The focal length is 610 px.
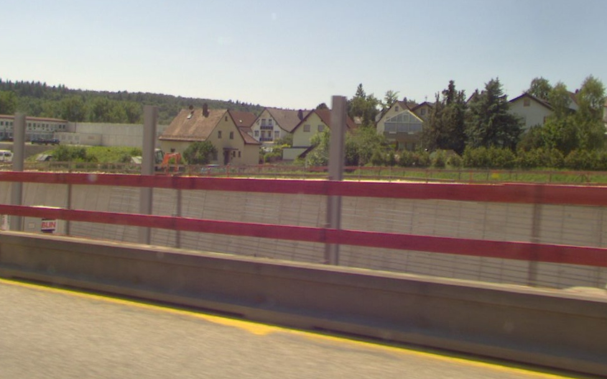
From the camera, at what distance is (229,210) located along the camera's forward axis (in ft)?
130

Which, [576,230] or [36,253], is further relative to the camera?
[576,230]

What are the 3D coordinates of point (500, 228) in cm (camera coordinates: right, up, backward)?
(986, -181, -3123)

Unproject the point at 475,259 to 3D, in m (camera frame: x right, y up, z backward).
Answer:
(8.67, -3.34, -31.59)

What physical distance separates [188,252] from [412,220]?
1546cm

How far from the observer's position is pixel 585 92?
66784 millimetres

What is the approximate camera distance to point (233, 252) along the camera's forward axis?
38887 millimetres

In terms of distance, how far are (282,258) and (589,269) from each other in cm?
1656

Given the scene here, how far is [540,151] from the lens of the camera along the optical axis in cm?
5197

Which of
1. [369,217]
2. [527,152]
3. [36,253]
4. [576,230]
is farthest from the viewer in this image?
[527,152]

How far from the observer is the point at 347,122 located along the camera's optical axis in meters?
11.9

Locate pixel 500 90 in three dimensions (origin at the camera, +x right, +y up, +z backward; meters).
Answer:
(23.19, 11.26, -72.02)

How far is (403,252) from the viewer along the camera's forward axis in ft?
110

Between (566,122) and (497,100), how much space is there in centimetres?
958

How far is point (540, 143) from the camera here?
62.6 metres

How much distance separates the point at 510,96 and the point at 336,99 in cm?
6552

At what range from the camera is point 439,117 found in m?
76.0

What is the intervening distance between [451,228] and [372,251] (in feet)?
14.9

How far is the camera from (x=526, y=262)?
30381 millimetres

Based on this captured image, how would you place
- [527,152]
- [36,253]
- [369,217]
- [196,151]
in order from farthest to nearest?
1. [196,151]
2. [527,152]
3. [369,217]
4. [36,253]

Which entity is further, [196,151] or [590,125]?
[196,151]

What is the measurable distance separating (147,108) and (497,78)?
211 feet

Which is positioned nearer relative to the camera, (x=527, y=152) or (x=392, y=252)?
(x=392, y=252)
